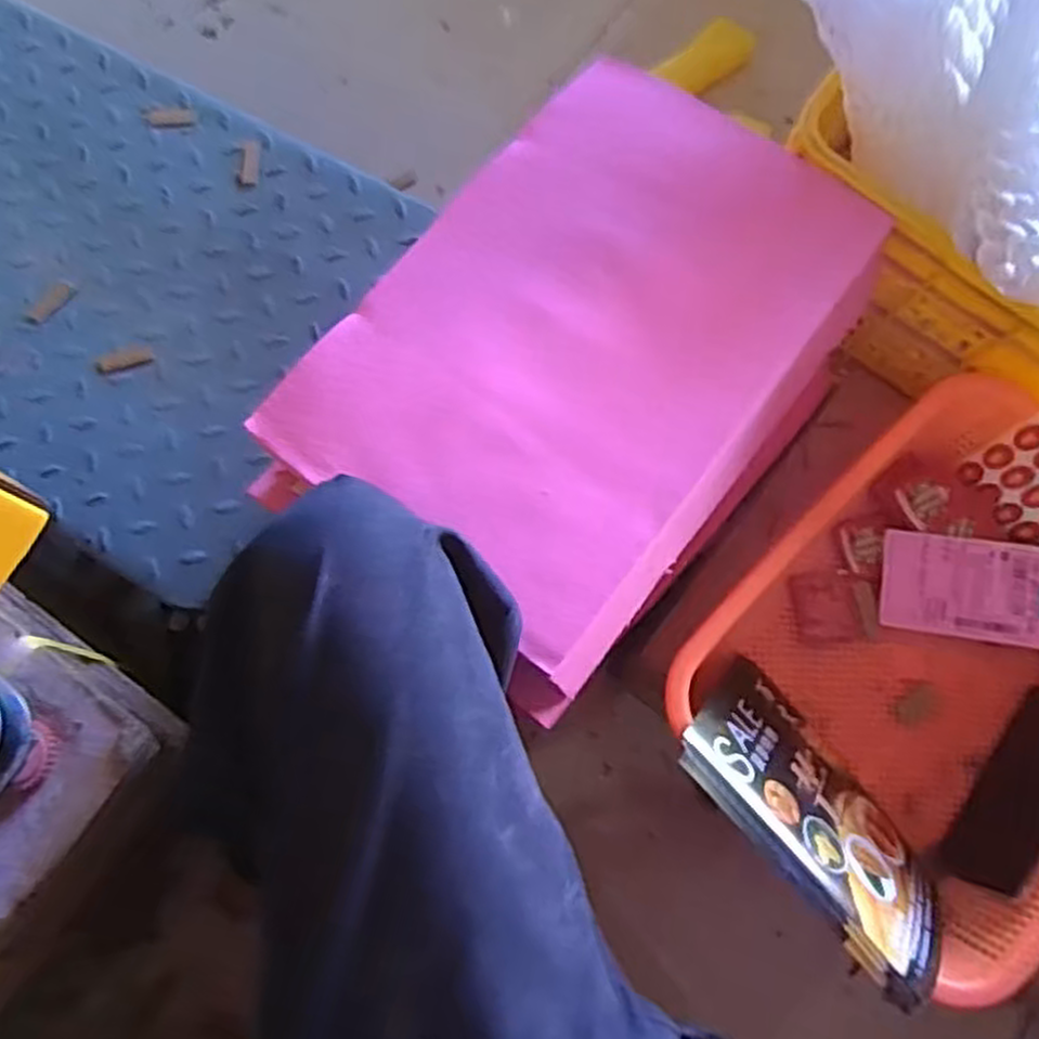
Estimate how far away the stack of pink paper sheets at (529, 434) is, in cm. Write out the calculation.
Opposite edges: (888, 217), (515, 680)
Physical span ≈ 40.2 cm
Apparent span = √((888 − 515)² + (680 − 217)²) = 595 px
Focal length ≈ 840 px
Depth = focal length × physical span / apparent span = 840 × 40.2 / 595 = 56.8 cm
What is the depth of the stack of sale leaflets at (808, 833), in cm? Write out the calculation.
Opposite edges: (701, 704), (937, 974)
Physical span ≈ 24.7 cm
Apparent span = √((937 − 701)² + (974 − 704)²) = 359 px
Depth = focal length × physical span / apparent span = 840 × 24.7 / 359 = 57.8 cm
